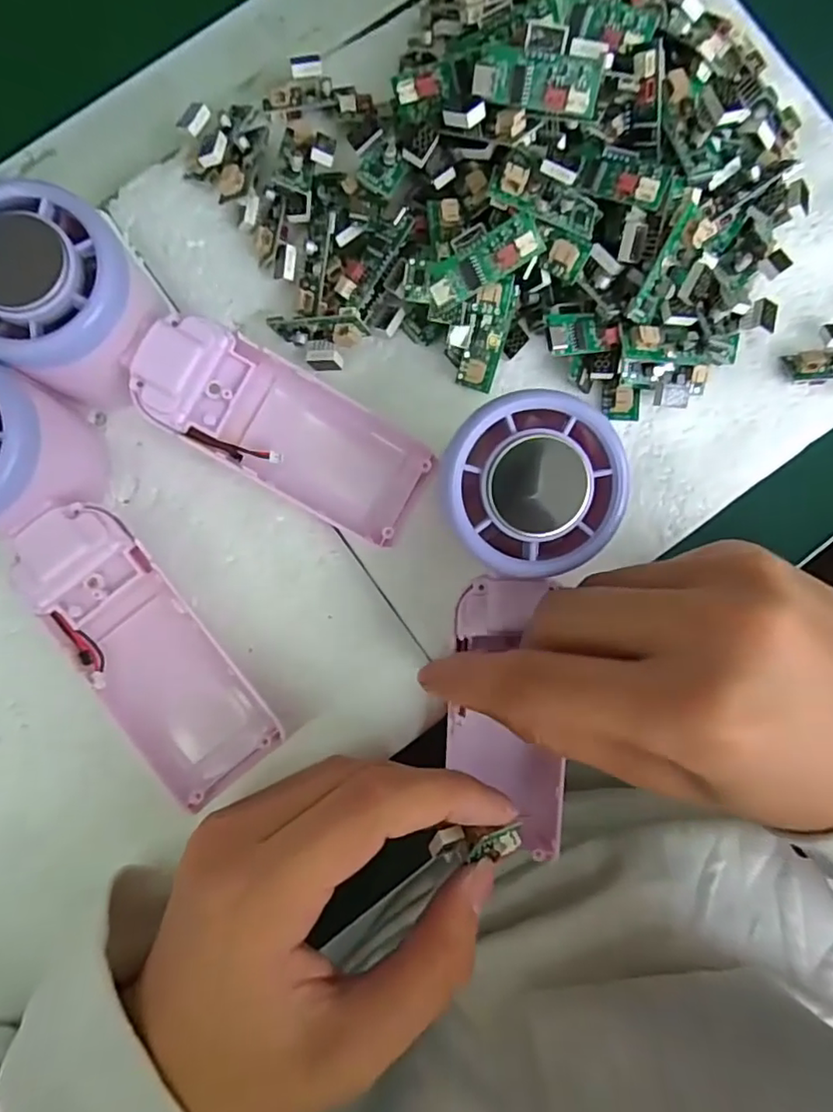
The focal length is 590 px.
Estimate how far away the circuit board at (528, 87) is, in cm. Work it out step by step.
Edge pixels: (473, 71), (600, 92)
Real size ≈ 4.1 cm
Size in the image = √((600 - 473)² + (92 - 71)²) = 129 px
Depth = focal length · real size / size in the image = 590 · 4.1 / 129 = 18.8 cm
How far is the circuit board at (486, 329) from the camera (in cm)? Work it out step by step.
Edge pixels: (511, 279), (477, 391)
Real size ≈ 4.4 cm
Size in the image = √((511 - 477)² + (391 - 279)²) = 117 px
Depth = focal length · real size / size in the image = 590 · 4.4 / 117 = 22.2 cm
